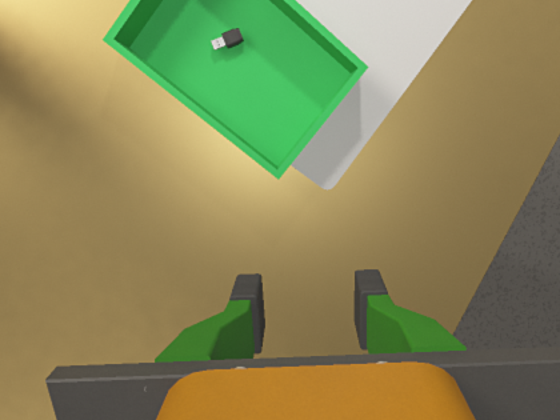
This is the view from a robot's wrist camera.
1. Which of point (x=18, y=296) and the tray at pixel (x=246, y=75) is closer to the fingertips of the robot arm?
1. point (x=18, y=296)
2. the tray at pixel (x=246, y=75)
2.
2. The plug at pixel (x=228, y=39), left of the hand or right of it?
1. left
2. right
1.
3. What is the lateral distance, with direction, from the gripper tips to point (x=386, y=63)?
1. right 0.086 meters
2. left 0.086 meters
1.
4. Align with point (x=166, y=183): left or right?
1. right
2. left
2.
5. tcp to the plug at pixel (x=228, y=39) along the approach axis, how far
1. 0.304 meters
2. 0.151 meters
1.
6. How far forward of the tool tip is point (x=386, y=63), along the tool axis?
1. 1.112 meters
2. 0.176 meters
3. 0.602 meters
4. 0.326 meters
4.
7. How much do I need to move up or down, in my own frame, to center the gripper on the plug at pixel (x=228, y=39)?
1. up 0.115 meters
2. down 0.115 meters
1.
